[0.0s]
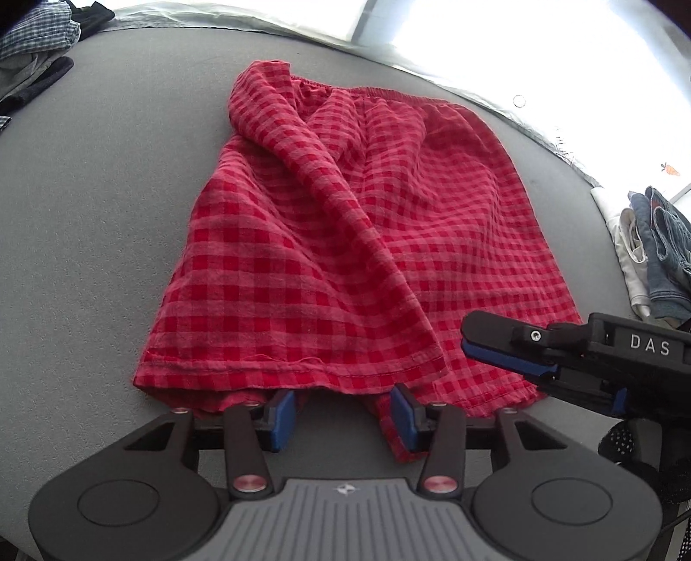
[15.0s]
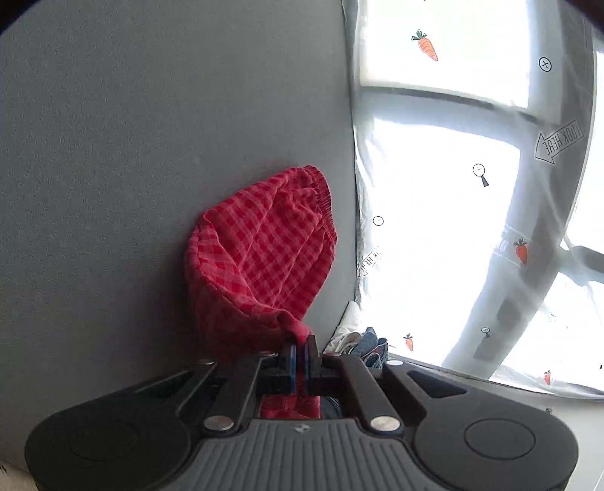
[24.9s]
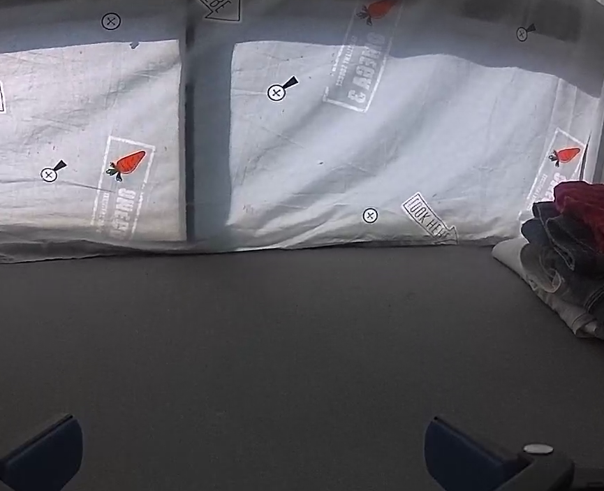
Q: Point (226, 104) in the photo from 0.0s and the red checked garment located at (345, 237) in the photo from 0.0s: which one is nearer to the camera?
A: The red checked garment located at (345, 237) in the photo from 0.0s.
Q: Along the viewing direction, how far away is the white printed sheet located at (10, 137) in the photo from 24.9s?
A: Around 77.5 centimeters.
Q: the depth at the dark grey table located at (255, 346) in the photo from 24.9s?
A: Around 65.5 centimeters.
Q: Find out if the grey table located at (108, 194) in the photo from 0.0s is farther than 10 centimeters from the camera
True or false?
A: True.
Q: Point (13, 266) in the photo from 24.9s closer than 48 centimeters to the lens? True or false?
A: False.
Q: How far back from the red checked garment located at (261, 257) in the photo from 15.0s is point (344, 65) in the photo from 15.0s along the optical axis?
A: Around 11.9 centimeters.
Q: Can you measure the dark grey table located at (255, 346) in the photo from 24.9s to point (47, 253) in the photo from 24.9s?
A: Around 45.3 centimeters.
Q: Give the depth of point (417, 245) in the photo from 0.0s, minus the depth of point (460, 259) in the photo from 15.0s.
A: -38.4 centimeters.
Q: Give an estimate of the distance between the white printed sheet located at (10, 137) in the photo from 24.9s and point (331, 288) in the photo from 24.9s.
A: Around 59.7 centimeters.
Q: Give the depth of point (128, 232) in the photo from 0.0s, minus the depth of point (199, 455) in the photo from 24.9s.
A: -28.8 centimeters.
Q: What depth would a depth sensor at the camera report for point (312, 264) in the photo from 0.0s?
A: Around 17.1 centimeters.
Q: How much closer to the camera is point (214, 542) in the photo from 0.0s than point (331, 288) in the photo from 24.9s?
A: 77.6 centimeters.
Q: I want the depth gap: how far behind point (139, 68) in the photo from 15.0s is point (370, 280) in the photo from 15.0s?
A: Around 70.0 centimeters.
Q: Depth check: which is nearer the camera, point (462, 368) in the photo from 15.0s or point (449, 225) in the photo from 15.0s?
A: Point (449, 225) in the photo from 15.0s.
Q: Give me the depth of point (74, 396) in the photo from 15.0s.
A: Around 14.3 centimeters.
